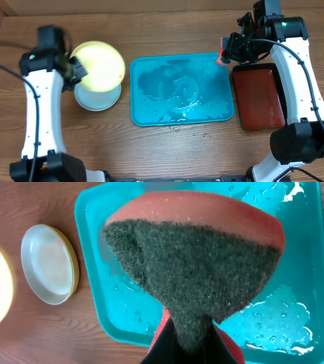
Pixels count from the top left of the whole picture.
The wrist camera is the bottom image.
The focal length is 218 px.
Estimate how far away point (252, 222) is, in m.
0.067
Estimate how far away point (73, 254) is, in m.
0.460
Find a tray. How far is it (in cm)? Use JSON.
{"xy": [91, 205], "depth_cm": 41.7}
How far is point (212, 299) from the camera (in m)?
0.070
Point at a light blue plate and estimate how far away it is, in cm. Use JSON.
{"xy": [47, 263], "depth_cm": 51.4}
